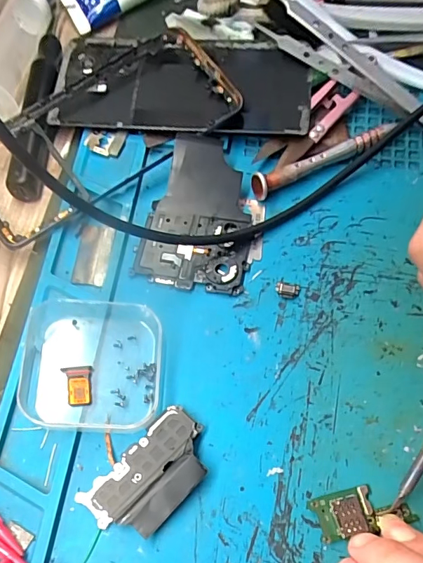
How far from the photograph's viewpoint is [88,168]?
276 mm

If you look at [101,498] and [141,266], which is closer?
[101,498]

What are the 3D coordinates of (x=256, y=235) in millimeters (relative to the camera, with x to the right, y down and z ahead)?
(25, -21, 249)

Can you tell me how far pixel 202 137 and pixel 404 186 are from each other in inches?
4.63

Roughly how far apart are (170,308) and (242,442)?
0.265 feet

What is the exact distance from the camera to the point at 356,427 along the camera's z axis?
189mm

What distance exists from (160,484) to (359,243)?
0.167 meters

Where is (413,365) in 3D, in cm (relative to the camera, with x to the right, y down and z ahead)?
(10.0, 4.3, 20.6)

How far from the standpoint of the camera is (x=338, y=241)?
0.247 metres

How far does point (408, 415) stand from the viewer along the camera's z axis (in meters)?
0.192

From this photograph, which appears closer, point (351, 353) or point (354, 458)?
point (354, 458)

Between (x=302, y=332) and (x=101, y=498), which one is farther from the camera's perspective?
(x=302, y=332)

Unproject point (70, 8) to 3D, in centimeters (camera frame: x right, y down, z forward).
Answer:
(-9.8, -17.8, 35.9)

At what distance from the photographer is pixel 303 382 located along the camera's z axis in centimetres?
20.3

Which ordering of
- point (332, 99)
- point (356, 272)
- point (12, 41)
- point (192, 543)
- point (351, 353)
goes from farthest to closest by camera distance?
point (12, 41) > point (332, 99) > point (356, 272) > point (351, 353) > point (192, 543)

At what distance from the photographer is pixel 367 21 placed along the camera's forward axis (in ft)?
1.110

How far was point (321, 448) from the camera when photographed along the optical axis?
0.184 meters

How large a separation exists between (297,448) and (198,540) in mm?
62

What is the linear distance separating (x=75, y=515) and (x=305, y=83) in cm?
27.6

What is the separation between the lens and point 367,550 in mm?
145

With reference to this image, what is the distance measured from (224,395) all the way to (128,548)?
0.275ft

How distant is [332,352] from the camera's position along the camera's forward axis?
21.1 centimetres

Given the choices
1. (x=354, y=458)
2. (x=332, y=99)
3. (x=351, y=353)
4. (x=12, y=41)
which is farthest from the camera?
(x=12, y=41)
